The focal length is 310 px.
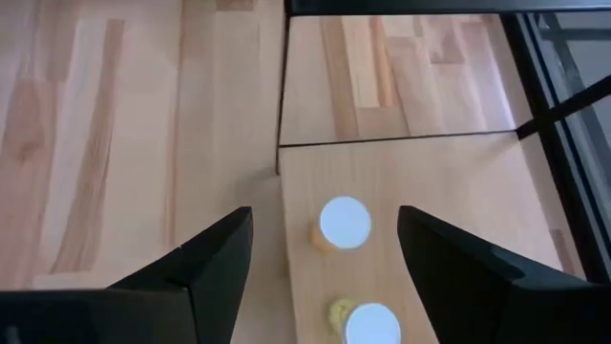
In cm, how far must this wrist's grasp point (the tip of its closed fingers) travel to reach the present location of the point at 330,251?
10.8

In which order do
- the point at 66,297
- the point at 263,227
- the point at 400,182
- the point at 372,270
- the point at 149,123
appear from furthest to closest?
1. the point at 149,123
2. the point at 263,227
3. the point at 400,182
4. the point at 372,270
5. the point at 66,297

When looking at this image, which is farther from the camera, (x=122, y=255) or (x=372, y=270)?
(x=122, y=255)

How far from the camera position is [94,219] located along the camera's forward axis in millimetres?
247

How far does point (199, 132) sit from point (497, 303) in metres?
0.265

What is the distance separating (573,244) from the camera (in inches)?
10.81

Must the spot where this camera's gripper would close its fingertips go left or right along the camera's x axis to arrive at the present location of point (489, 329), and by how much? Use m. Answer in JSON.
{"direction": "right", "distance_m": 0.028}

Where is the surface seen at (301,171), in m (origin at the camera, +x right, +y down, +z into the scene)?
(-0.004, 0.000, 0.227)

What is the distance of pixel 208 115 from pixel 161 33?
0.108 meters

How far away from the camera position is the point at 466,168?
24.0 centimetres

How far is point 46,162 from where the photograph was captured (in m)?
0.259

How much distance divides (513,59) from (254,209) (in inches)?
13.02

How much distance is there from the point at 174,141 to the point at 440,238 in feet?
0.828

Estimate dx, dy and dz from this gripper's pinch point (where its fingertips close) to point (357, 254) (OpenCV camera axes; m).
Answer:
(0.025, 0.039, 0.103)

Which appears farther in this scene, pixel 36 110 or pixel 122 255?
pixel 36 110

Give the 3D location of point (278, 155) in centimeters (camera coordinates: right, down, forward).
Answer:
(-2.1, -1.2, 23.3)

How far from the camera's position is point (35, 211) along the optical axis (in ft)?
0.804

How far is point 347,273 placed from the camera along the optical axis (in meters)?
0.207

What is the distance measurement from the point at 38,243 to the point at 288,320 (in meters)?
0.205

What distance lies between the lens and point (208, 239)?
0.077 metres

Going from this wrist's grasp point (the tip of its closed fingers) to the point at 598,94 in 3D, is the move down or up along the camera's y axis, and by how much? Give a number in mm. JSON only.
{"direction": "up", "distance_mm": 67}

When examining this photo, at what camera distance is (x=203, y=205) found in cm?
25.9

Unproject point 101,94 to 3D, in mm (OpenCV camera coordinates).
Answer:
(-191, -72, 284)

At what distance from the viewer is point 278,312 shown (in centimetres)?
23.7

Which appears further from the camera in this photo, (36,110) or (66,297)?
(36,110)

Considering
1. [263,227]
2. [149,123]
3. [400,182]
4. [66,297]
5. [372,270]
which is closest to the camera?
[66,297]

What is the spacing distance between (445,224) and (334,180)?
0.462ft
